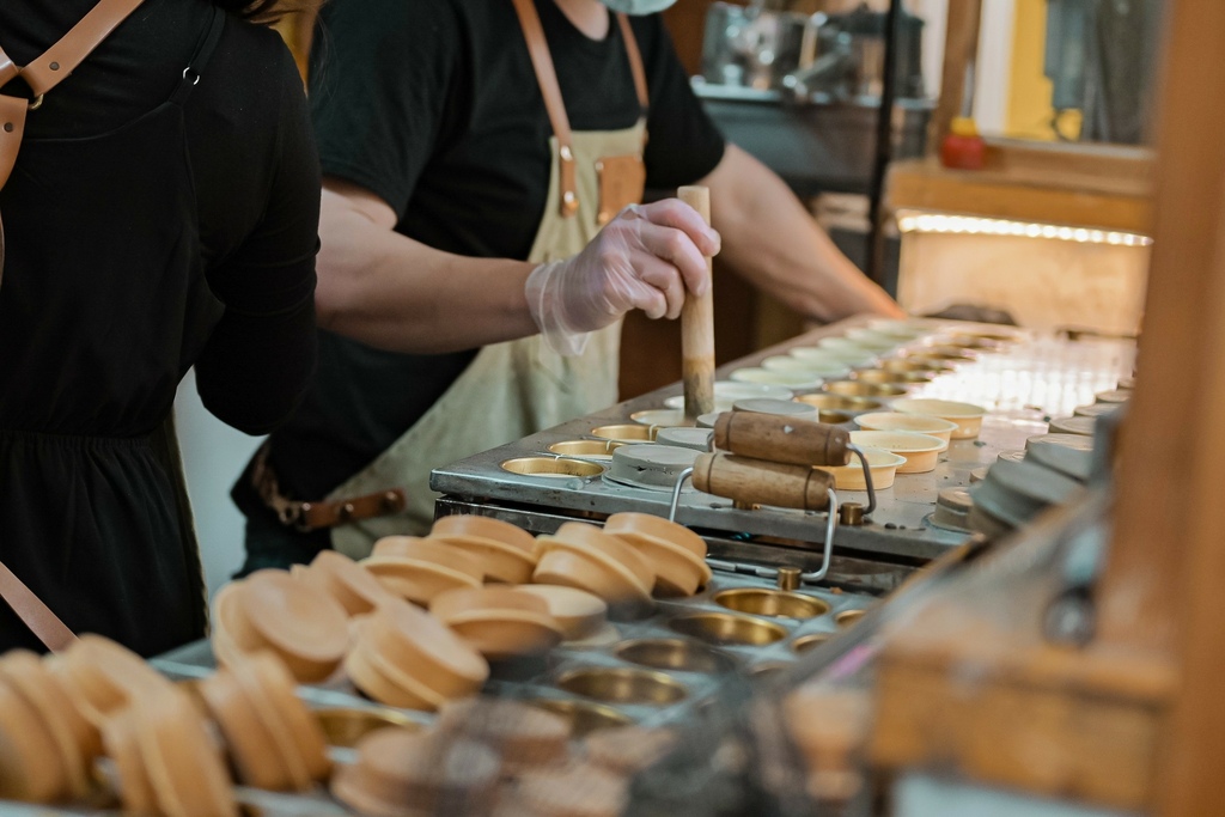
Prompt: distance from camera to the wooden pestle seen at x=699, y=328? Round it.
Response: 1.9 meters

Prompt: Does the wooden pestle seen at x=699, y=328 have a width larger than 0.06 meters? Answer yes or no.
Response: no

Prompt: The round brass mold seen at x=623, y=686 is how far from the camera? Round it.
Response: 1.4 meters

